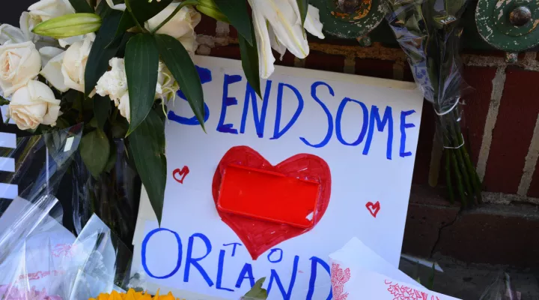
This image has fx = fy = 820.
**distance camera the green leaf at x=151, y=159
Reply in plain English.**
It's roughly 106.5 cm from the lens.

**distance camera the paper card at x=367, y=261
Reply in plain English.**
It's roughly 102.6 cm from the lens.

**distance camera the flower bud at x=69, y=25
Reply in plain English.**
It's roughly 99.2 cm from the lens.

**Give the true size of the flower bud at x=69, y=25 along its longest axis. Reply in plain English.**
I'd guess 8.3 cm.

**How far is the green leaf at x=151, y=159 to the flower bud at x=69, y=25? Reply in plain English.**
approx 19.9 cm

